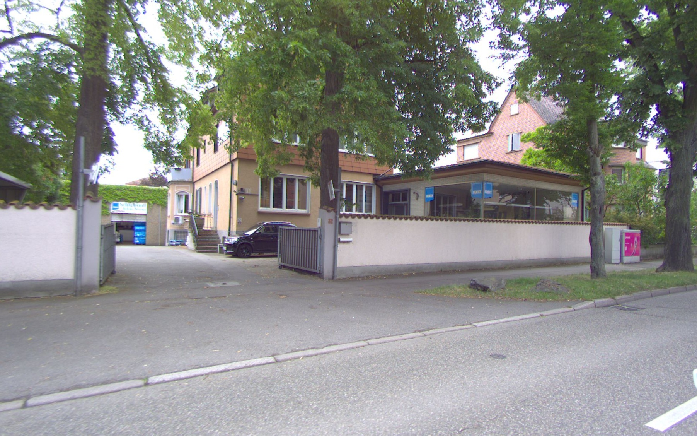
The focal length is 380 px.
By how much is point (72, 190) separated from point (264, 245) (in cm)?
911

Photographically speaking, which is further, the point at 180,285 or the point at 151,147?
the point at 151,147

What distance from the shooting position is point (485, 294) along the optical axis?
858 centimetres

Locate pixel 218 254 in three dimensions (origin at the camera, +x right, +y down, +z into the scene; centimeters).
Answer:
(-558, 149, 1618)

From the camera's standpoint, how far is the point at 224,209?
20.1m

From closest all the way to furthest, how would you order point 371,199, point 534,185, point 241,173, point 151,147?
point 151,147 → point 241,173 → point 534,185 → point 371,199

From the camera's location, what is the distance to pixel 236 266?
477 inches

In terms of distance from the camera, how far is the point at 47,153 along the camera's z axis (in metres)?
12.8

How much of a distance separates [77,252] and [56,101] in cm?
494

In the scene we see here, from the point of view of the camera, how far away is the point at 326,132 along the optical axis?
11.9 metres

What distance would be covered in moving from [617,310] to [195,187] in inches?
1032

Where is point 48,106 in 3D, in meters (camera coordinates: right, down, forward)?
(-8.26, -2.95, 10.36)

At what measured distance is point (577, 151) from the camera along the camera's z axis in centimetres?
1134

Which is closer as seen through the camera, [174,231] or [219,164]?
[219,164]

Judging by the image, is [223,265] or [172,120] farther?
[172,120]

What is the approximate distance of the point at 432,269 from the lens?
1255cm

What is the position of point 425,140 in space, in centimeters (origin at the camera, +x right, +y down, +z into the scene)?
(197, -191, 980)

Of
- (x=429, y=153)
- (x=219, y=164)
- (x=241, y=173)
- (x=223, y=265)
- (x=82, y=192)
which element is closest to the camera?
(x=82, y=192)

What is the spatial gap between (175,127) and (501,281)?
1289 cm

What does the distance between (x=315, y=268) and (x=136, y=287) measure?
14.6 ft

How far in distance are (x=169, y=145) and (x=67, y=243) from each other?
668 cm

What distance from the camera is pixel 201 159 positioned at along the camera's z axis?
25572 millimetres

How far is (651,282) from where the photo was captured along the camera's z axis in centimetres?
1031
